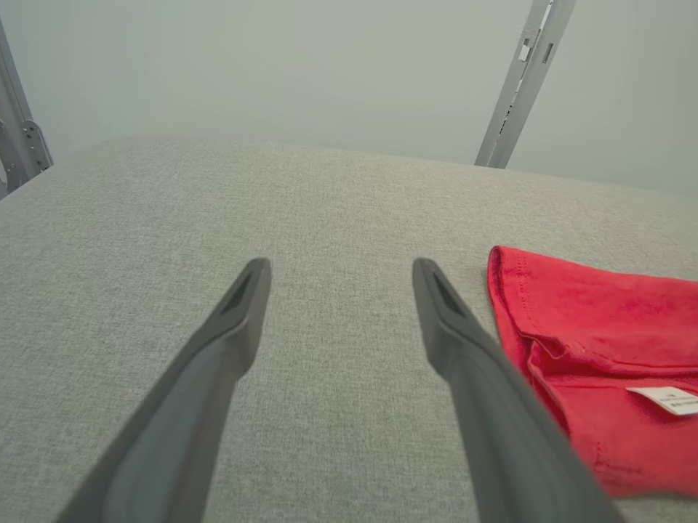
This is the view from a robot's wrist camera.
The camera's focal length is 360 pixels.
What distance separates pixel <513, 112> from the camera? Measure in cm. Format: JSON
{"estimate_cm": 74.0}
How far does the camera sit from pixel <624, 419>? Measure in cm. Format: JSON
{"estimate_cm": 18.5}
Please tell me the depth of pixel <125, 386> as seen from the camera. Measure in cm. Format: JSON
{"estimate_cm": 17.6}
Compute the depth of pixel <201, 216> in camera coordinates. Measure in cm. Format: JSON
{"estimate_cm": 28.7}
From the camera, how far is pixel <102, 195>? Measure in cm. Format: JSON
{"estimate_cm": 30.0}
